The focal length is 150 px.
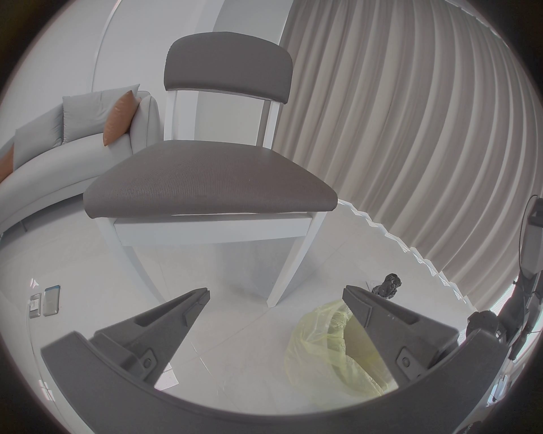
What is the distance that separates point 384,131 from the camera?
37.58 inches

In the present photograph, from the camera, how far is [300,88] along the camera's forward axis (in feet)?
4.31

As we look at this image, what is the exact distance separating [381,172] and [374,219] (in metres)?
0.42

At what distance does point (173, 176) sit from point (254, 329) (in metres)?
0.48

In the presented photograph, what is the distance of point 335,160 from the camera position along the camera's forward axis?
1326mm

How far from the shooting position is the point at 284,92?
0.37 metres

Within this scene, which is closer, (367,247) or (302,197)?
(302,197)

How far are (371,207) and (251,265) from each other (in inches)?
48.61

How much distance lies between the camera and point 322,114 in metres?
1.29

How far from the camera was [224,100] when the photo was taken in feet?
4.54

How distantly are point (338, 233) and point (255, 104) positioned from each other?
6.247ft

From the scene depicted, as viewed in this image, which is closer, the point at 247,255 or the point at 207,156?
the point at 207,156

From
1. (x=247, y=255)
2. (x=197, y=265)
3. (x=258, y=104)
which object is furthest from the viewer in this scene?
(x=258, y=104)

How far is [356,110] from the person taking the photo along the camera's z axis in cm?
104.6

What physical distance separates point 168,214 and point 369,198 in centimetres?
148.0

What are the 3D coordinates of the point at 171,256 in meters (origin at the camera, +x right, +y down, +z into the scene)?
(-0.421, 0.162, 0.529)

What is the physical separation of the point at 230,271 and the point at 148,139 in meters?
0.88

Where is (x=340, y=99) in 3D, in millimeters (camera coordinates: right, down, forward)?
(692, -1181, 1123)

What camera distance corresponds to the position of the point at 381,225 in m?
1.17

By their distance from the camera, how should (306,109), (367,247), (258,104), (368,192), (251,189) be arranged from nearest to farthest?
(251,189)
(367,247)
(368,192)
(306,109)
(258,104)

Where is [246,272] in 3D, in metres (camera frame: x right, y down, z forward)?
(-0.102, 0.221, 0.569)

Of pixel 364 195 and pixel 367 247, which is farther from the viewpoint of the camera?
pixel 364 195

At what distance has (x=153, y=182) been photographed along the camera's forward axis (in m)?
0.14
